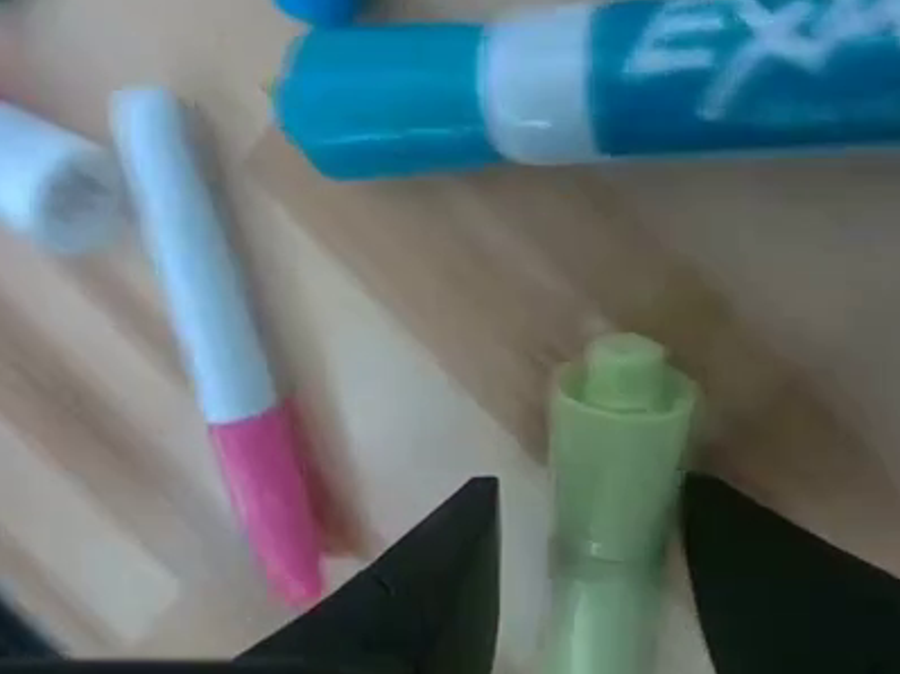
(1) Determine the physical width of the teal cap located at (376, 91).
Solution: 1.7 centimeters
